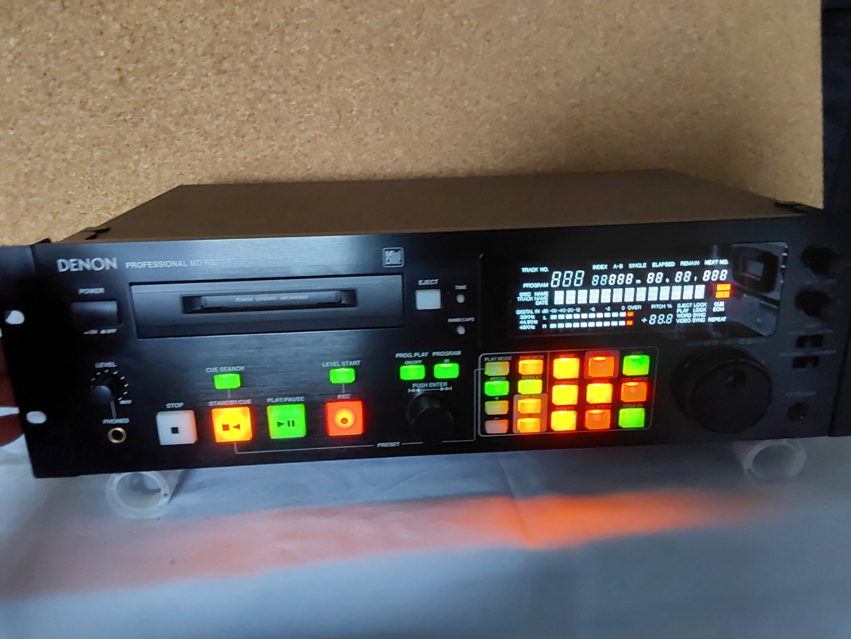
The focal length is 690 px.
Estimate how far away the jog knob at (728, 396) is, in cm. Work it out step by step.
Edges: (674, 390), (772, 390)
Real span ≈ 5.5 cm
Span in pixels = 772 − 674 = 98 px
Depth = focal length × real span ÷ span in pixels = 690 × 5.5 ÷ 98 = 38.7 cm
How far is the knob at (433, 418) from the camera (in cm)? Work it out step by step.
Edges: (430, 393), (430, 444)
Real span ≈ 2.8 cm
Span in pixels = 444 − 393 = 51 px
Depth = focal length × real span ÷ span in pixels = 690 × 2.8 ÷ 51 = 37.9 cm
